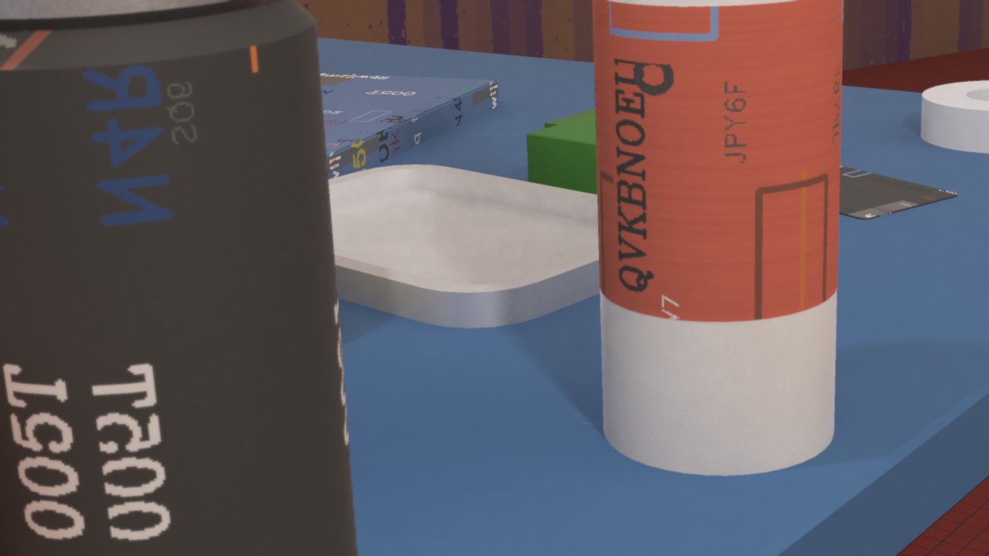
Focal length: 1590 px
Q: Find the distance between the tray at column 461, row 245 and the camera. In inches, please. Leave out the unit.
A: 22.9
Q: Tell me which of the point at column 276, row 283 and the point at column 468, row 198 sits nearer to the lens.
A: point at column 276, row 283
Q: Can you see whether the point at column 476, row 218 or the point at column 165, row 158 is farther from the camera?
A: point at column 476, row 218
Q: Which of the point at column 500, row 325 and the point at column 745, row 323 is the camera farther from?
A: point at column 500, row 325
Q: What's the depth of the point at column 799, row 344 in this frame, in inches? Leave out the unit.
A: 15.1
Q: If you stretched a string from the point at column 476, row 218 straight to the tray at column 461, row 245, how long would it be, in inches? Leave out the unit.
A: 1.4
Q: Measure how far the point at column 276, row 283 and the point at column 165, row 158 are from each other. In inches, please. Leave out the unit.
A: 1.1
